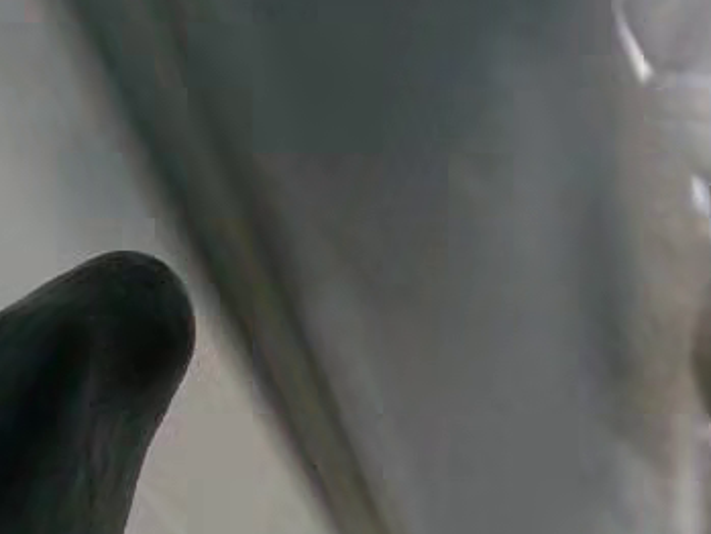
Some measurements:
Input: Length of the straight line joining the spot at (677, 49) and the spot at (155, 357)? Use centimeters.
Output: 48.1 cm.
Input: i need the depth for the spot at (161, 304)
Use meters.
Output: 0.094 m.
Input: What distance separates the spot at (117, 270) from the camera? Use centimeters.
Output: 8.9 cm.
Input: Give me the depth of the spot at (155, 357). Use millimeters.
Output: 90 mm.
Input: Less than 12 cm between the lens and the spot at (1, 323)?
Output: Yes.
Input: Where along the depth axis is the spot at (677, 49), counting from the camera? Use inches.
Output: 19.5 in.
